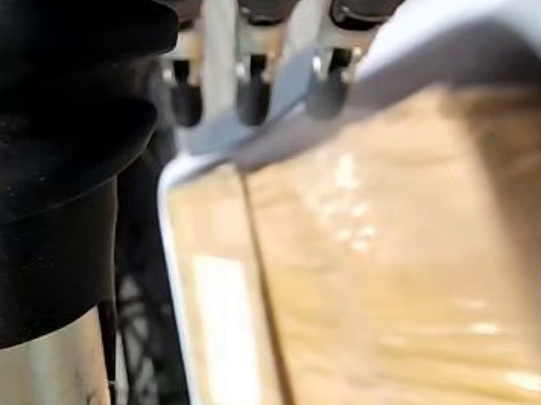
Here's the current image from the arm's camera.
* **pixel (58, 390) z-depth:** 7.4 cm
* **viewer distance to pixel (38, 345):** 6.7 cm
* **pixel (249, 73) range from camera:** 16.6 cm
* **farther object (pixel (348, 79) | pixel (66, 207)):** pixel (348, 79)
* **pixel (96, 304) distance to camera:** 7.4 cm
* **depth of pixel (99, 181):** 5.9 cm
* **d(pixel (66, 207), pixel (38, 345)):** 2.5 cm
